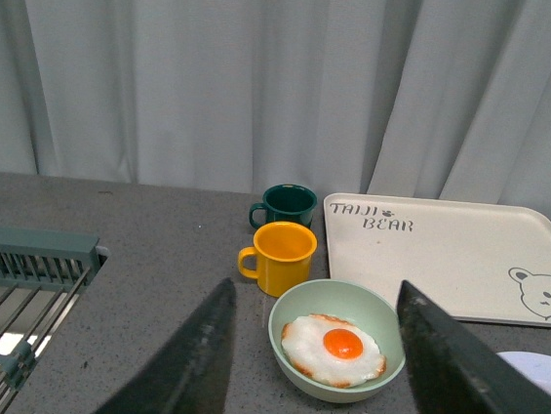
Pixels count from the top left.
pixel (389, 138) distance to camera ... 62.4 centimetres
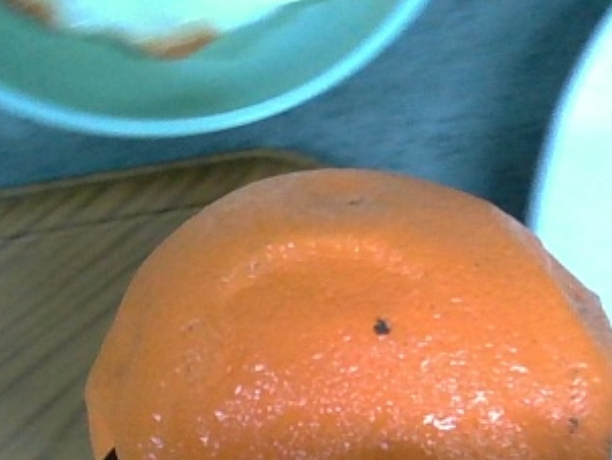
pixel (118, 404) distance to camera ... 8.7 centimetres
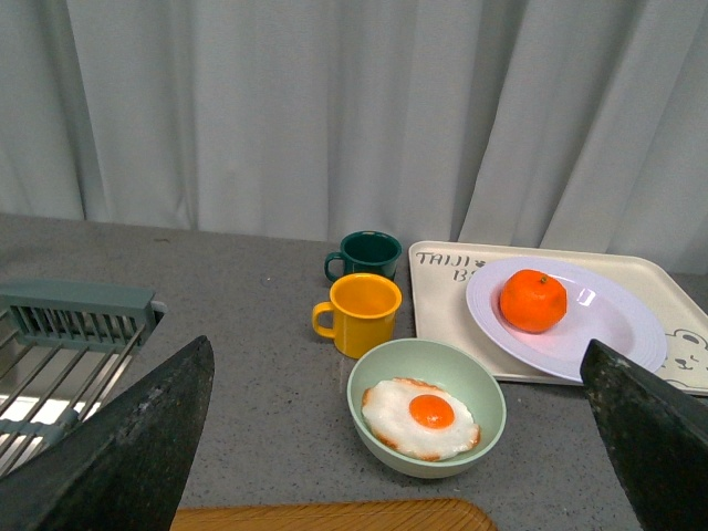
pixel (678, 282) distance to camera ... 66.0 centimetres
